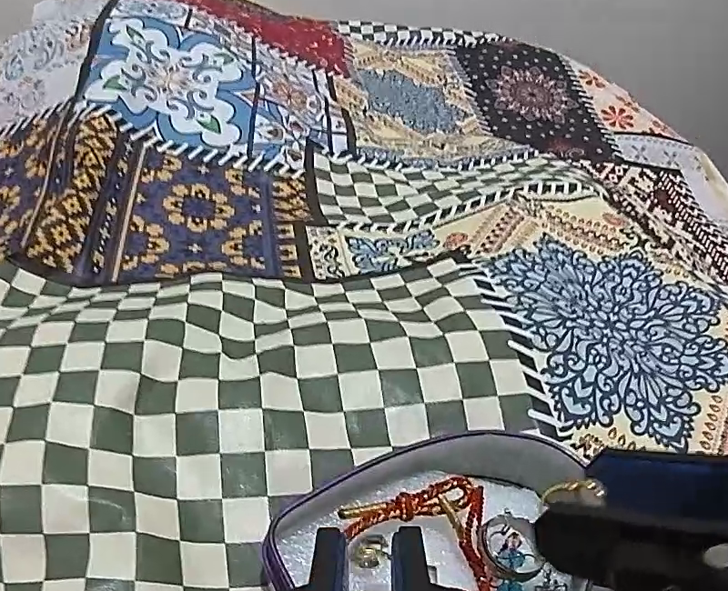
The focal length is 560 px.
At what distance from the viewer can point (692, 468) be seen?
0.378 ft

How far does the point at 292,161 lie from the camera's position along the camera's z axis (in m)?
0.378

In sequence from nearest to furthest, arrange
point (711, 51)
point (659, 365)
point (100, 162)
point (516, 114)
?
1. point (659, 365)
2. point (100, 162)
3. point (516, 114)
4. point (711, 51)

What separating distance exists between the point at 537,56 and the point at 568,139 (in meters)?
0.166

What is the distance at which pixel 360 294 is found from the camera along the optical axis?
0.267 meters

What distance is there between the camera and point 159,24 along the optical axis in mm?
384

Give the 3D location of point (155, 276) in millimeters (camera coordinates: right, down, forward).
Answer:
(-102, -12, 261)

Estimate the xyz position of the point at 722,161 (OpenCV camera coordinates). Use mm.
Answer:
(1244, -538, 1658)

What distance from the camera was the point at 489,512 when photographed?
5.87 inches

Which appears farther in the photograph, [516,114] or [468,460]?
[516,114]

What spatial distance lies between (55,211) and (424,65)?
49.5 centimetres

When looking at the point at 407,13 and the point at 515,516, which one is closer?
the point at 515,516

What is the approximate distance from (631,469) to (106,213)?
27.0cm

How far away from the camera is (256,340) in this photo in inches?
8.60

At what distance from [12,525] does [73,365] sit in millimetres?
60

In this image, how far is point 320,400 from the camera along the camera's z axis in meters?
0.193

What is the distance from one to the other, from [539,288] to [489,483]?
124 mm

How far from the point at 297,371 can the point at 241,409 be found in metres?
0.028

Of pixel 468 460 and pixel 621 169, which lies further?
pixel 621 169

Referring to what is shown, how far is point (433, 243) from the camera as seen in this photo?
30.9 cm

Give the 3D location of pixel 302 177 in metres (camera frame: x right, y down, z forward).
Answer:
(-0.041, -0.080, 0.370)

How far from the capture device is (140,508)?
5.90 inches

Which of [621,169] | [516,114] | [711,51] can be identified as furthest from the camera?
[711,51]
